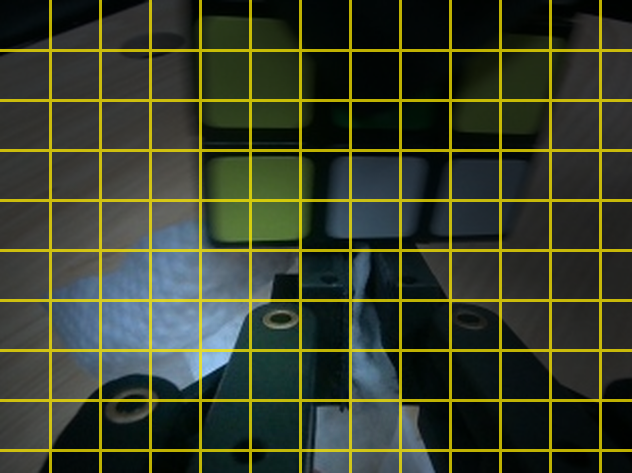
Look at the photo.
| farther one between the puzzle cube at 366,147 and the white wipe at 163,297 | The white wipe |
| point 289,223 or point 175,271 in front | Point 289,223 |
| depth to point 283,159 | 66 millimetres |
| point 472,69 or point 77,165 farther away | Point 77,165 |
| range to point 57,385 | 150 millimetres |
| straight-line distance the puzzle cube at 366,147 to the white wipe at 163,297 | 73 millimetres |
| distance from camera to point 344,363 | 81 millimetres |
